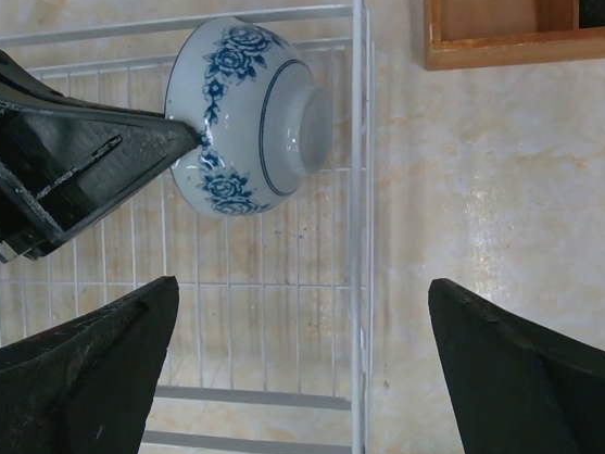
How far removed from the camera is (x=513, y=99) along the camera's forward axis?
31.4cm

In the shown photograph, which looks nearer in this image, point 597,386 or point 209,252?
point 597,386

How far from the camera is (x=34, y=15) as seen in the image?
39.0 centimetres

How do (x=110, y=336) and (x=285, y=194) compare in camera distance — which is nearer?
(x=110, y=336)

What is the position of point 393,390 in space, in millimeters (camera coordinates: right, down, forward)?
(76, 136, 351)

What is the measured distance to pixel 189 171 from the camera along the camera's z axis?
0.696 ft

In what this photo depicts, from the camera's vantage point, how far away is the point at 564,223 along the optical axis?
31.4 cm

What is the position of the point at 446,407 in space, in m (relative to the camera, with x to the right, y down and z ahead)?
(0.118, 0.148, 0.344)

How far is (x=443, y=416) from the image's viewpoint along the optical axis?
1.130 feet

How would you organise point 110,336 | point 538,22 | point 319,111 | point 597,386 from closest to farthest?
point 597,386 → point 110,336 → point 319,111 → point 538,22

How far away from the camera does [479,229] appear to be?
1.073ft

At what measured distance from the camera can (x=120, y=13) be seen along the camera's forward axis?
14.67 inches

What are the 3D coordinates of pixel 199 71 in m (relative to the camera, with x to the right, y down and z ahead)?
(-0.049, -0.074, 0.201)

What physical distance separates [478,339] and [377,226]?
0.783 feet

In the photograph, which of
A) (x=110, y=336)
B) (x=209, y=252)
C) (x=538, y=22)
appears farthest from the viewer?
(x=209, y=252)

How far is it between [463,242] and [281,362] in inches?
7.18

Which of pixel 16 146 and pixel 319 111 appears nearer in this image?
pixel 16 146

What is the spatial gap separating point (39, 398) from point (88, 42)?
39.1 cm

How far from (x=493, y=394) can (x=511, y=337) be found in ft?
0.06

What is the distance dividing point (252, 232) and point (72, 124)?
0.18 meters

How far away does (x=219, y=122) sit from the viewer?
20.1 centimetres

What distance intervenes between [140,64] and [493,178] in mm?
311

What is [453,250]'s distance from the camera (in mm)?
332
